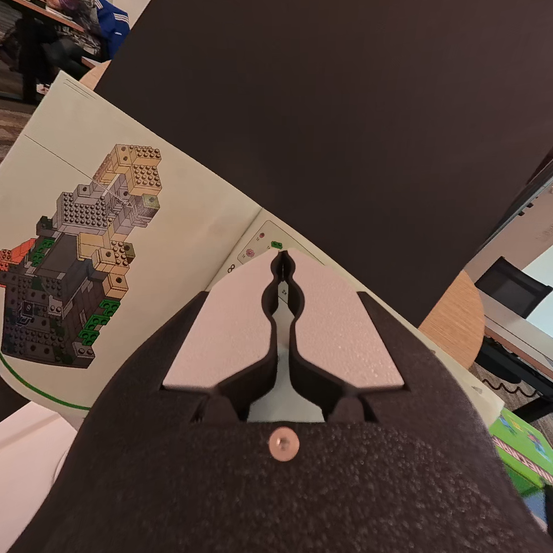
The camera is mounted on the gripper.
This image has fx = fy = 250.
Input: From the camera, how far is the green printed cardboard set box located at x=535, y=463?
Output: 21 cm
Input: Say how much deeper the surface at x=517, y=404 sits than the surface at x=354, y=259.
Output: 204 cm
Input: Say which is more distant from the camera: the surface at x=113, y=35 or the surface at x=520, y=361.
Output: the surface at x=113, y=35
